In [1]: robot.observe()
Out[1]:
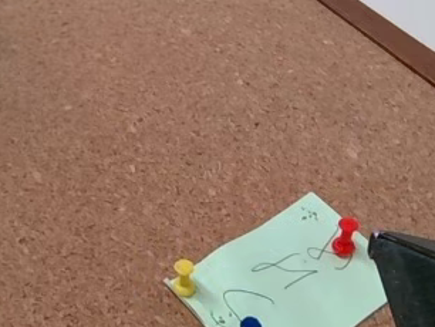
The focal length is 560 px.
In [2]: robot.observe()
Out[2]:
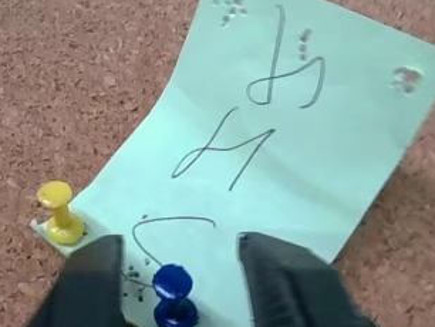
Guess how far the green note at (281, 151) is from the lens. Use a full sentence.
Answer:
Along the camera's viewing axis, the green note at (281, 151) is 4.6 in out.
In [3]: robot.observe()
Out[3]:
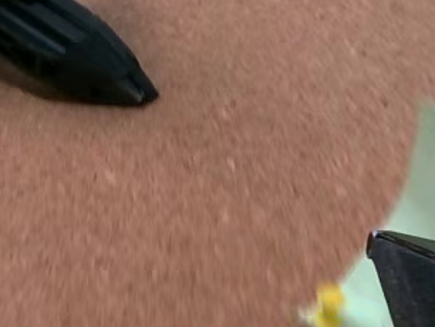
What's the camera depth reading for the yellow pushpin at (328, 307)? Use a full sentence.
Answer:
The distance from the camera to the yellow pushpin at (328, 307) is 5.9 in.
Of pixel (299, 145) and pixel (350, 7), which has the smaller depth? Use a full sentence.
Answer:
Between pixel (299, 145) and pixel (350, 7), the lens is nearest to pixel (299, 145).
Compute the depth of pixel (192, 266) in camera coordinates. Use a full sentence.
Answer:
The distance from the camera to pixel (192, 266) is 6.3 in.
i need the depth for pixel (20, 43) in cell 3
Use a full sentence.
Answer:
Pixel (20, 43) in cell 3 is at a depth of 7.8 in.
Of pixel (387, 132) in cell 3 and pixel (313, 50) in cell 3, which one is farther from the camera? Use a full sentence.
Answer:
Between pixel (313, 50) in cell 3 and pixel (387, 132) in cell 3, the more distant from the lens is pixel (313, 50) in cell 3.
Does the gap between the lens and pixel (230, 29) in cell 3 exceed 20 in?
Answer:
no
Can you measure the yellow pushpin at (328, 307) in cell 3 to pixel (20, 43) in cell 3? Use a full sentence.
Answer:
A string stretched from the yellow pushpin at (328, 307) in cell 3 to pixel (20, 43) in cell 3 would measure 5.5 in.
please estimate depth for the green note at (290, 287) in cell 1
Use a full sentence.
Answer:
Looking through the camera, the green note at (290, 287) in cell 1 is about 7.8 in away.
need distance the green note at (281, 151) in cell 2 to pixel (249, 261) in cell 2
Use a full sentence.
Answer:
Measured in 3D, the distance from the green note at (281, 151) in cell 2 to pixel (249, 261) in cell 2 is 1.2 in.
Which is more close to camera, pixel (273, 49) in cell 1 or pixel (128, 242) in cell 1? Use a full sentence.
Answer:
From the camera's viewpoint, the closer of pixel (273, 49) in cell 1 and pixel (128, 242) in cell 1 is pixel (128, 242) in cell 1.
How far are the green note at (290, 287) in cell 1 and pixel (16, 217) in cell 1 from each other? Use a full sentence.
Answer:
From the green note at (290, 287) in cell 1 to pixel (16, 217) in cell 1 it is 4.2 in.
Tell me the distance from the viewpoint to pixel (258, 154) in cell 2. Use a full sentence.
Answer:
Along the camera's viewing axis, pixel (258, 154) in cell 2 is 4.7 in out.
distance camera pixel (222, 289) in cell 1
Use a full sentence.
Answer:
In camera coordinates, pixel (222, 289) in cell 1 has a depth of 7.7 in.
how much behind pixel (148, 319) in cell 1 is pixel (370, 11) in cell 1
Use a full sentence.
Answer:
The difference in camera distance, pixel (370, 11) in cell 1 minus pixel (148, 319) in cell 1, is 5.7 in.
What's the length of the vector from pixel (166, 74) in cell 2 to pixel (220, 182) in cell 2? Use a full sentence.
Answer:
Going straight from pixel (166, 74) in cell 2 to pixel (220, 182) in cell 2 covers 1.6 in.
